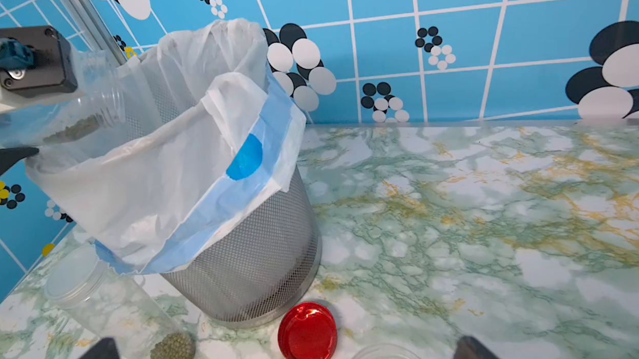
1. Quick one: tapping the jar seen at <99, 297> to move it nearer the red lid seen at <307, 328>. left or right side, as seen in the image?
left
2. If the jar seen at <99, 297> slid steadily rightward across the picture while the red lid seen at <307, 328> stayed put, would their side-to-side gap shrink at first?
yes
